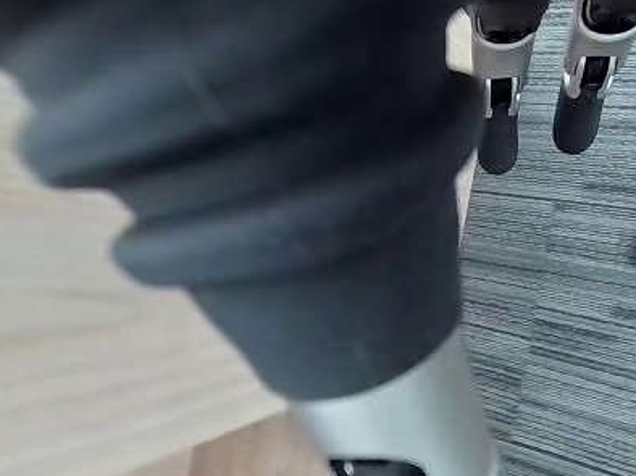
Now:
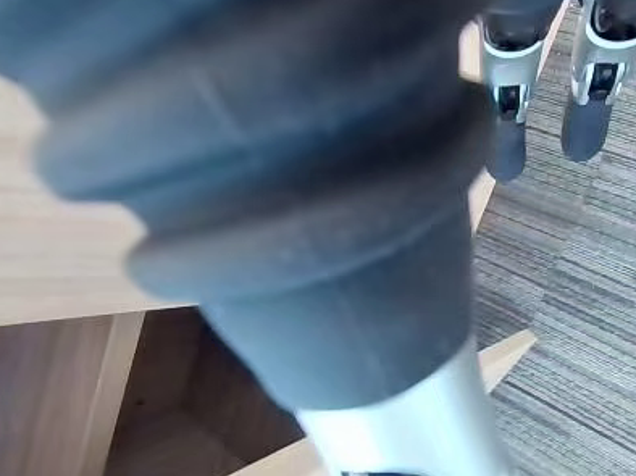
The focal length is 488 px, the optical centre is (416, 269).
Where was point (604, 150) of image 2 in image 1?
[554, 199]
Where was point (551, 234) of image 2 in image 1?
[523, 286]
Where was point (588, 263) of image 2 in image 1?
[564, 307]
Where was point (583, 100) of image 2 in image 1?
moved
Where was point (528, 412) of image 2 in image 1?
[542, 469]
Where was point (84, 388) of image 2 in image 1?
out of view
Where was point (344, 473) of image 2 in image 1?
on the gripper
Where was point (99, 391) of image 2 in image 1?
out of view
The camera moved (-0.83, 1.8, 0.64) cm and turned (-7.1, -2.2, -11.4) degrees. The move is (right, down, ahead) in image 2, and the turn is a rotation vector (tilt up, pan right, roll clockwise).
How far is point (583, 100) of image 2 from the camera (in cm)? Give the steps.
In image 1: it moved, so can't triangulate
Estimated depth: about 16.6 cm
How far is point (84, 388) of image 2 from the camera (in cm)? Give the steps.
In image 1: out of view, so can't triangulate
Estimated depth: about 28.0 cm
